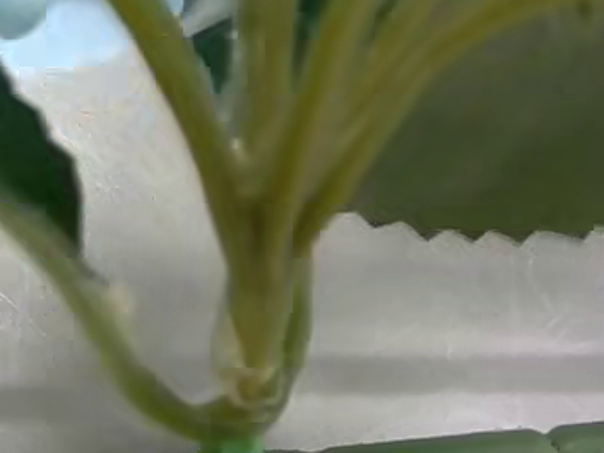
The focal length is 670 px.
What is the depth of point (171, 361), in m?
0.100
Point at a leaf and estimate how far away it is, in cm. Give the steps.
Position in the image: (563, 122)
Edge pixels: (501, 36), (501, 233)
Span in pixels = 233 - 36 = 197 px
Physical span ≈ 2.8 cm
Distance from the camera = focal length · physical span / span in pixels = 670 · 2.8 / 197 = 9.5 cm
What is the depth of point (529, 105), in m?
0.092
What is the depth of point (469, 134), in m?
0.093
